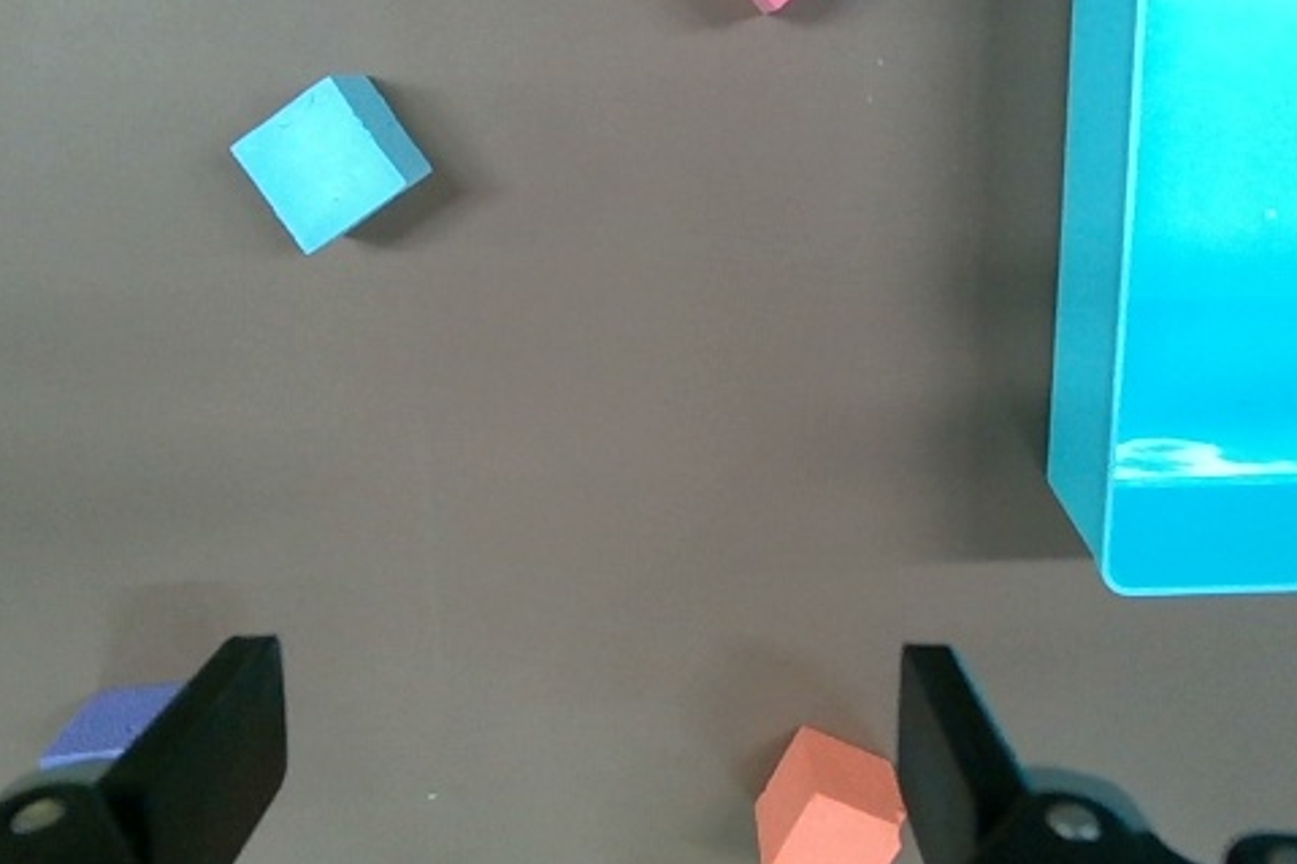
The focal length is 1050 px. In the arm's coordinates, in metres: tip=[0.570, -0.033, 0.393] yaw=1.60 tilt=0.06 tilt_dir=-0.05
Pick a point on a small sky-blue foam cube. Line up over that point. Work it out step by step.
Small sky-blue foam cube: at (328, 158)
Spot straight below the gripper: (645, 263)
Gap right in the image ≈ -0.145 m
Gap up in the image ≈ 0.061 m
Image right, in the arm's axes = (cos(yaw), sin(yaw)) = (cos(1.60), sin(1.60)) = (-0.029, 1.000)
Image up, in the arm's axes = (-sin(yaw), cos(yaw)) = (-1.000, -0.029)
Move = gap right × image right + gap up × image up = -0.145 × (-0.029, 1.000) + 0.061 × (-1.000, -0.029) = (-0.057, -0.147) m
Goal = tip + move = (0.570, -0.033) + (-0.057, -0.147) = (0.513, -0.180) m
Distance to move = √((-0.057)² + (-0.147)²) = 0.158 m
Lined up already (within 0.02 m)? 0.158 ≥ 0.02, so no
